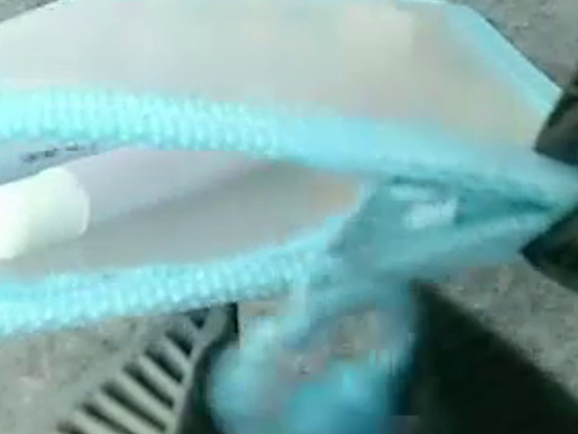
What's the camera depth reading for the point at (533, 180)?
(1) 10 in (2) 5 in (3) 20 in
2
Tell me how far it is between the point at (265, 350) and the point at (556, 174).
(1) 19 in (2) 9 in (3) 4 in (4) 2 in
4
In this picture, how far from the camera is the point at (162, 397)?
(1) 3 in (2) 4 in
2
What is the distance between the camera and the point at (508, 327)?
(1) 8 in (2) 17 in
1
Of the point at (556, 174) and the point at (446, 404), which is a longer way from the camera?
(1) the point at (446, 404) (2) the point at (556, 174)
2
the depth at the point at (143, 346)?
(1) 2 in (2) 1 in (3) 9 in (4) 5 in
4
